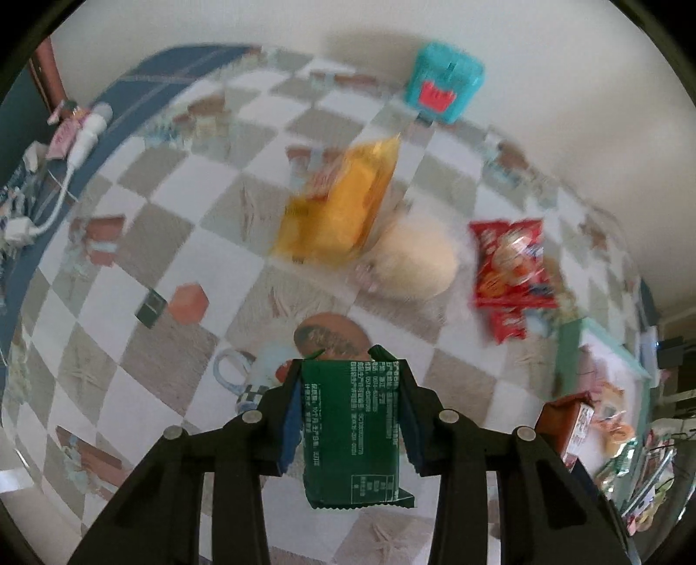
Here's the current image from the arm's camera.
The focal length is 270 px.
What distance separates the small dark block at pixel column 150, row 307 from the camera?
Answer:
156 mm
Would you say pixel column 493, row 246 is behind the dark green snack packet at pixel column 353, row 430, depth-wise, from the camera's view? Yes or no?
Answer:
Yes
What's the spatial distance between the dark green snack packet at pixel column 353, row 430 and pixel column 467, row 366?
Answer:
127 mm
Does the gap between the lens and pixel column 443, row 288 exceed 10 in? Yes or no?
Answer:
No
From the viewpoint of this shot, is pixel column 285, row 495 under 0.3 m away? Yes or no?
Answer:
Yes
